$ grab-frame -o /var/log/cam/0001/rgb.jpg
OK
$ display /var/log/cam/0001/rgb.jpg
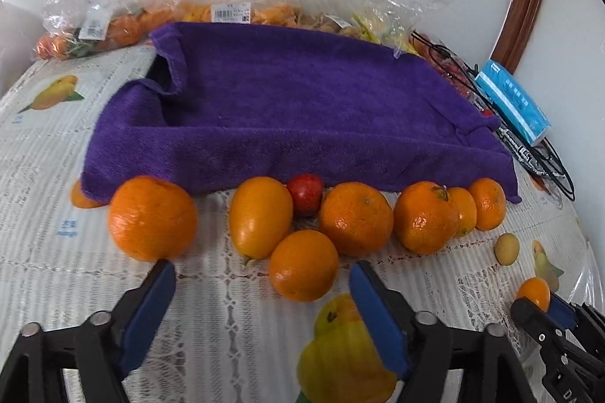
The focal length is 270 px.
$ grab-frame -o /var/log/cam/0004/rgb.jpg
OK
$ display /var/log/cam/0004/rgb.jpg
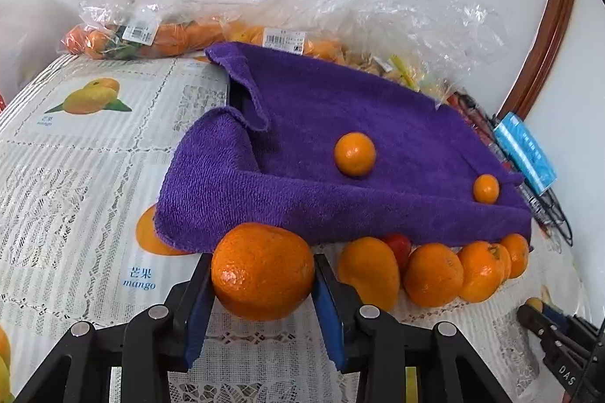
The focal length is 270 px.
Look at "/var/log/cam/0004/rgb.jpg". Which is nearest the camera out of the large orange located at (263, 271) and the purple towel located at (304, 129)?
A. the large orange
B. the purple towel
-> A
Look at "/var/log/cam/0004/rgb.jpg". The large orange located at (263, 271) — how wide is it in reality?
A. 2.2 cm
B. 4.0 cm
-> B
